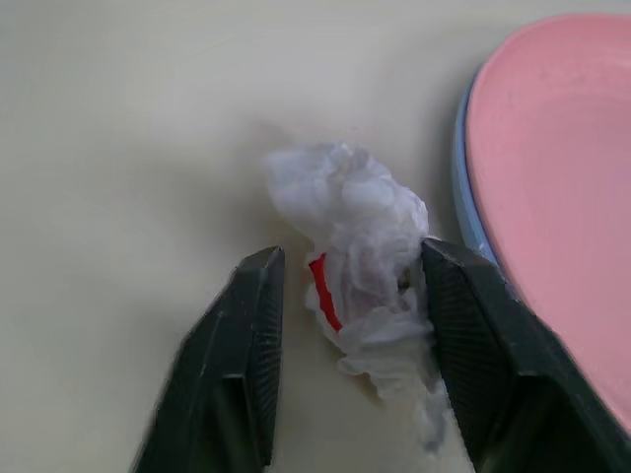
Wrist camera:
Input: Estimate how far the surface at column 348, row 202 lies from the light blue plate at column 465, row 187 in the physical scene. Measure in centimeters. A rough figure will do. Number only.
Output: 6
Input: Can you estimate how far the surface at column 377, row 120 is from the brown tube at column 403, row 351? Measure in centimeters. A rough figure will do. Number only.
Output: not in frame
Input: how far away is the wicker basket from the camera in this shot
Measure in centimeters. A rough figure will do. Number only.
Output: not in frame
